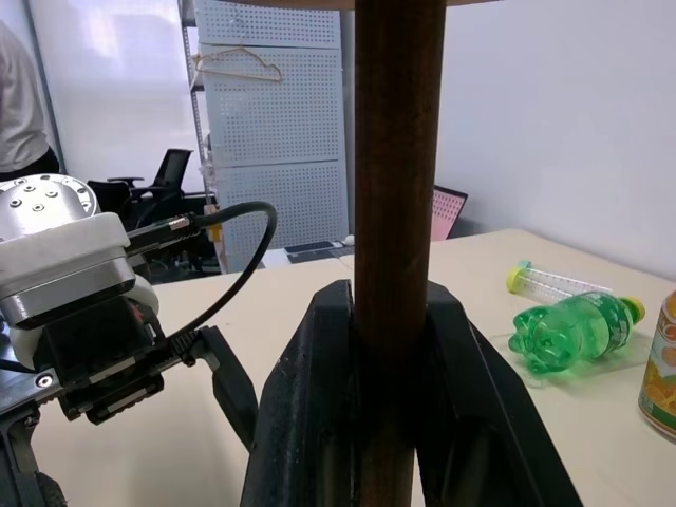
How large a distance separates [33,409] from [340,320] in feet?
0.526

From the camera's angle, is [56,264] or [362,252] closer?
[362,252]

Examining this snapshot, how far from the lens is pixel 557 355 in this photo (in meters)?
0.381

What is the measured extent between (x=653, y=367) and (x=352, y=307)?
367 millimetres

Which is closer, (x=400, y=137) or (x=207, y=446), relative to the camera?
(x=400, y=137)

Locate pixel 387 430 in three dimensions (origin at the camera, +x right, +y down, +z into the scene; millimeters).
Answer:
(10, 31, 73)

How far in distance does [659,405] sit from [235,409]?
335mm

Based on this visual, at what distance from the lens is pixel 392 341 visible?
2.68 inches

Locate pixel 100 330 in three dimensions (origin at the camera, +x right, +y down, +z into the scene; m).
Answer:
(-0.097, 0.032, 0.173)

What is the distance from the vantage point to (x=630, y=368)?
15.37 inches

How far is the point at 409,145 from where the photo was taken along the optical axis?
61 mm

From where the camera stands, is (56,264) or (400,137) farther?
(56,264)

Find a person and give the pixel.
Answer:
(16, 117)

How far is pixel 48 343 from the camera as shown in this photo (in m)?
0.168

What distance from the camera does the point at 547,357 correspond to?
385mm

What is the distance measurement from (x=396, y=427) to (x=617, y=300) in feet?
1.431

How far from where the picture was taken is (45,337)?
169 mm

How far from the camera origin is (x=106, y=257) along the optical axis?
0.156 meters
